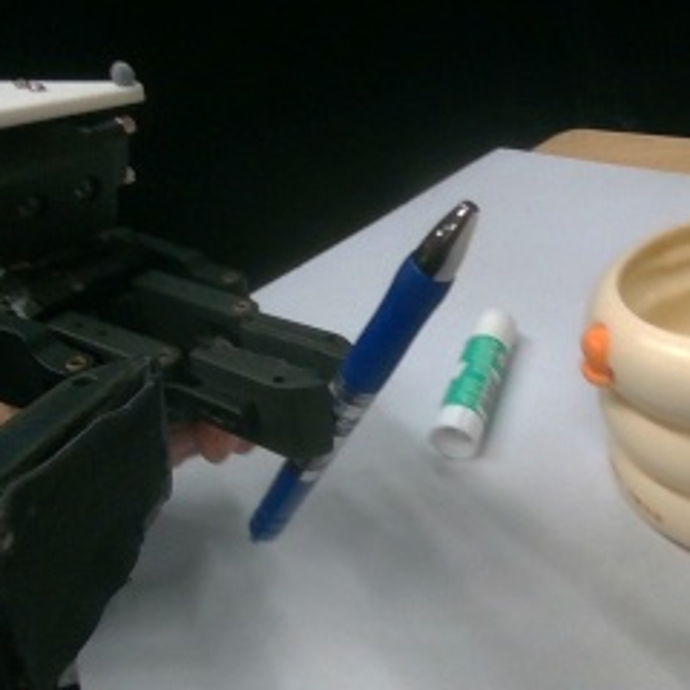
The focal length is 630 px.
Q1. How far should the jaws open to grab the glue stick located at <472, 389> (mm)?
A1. 24 millimetres

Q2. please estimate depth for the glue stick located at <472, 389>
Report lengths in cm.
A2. 32.1 centimetres

